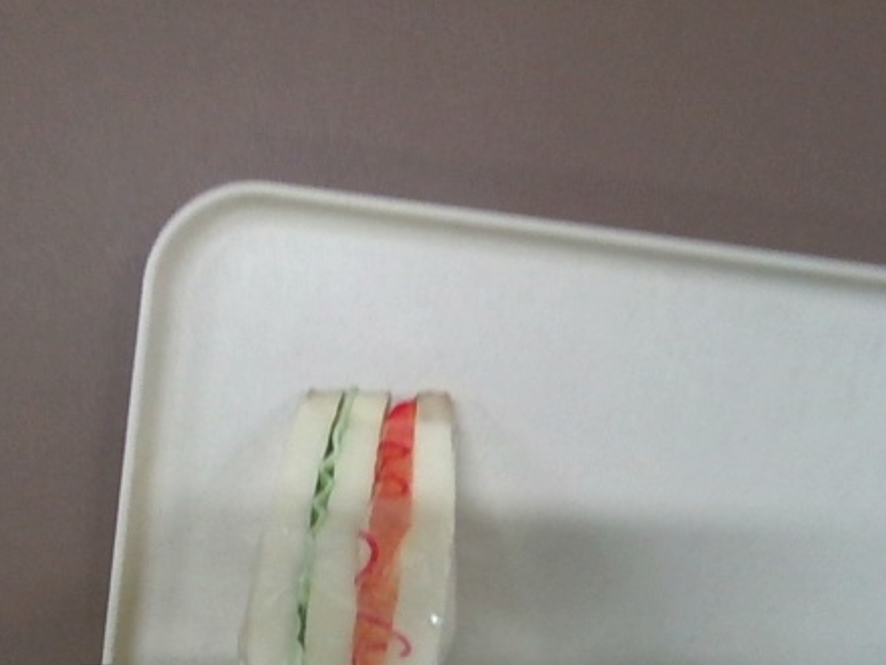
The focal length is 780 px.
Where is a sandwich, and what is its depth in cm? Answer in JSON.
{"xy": [347, 645], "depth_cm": 19.3}
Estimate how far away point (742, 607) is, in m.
0.26
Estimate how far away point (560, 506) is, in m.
0.25
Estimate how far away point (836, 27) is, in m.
0.25
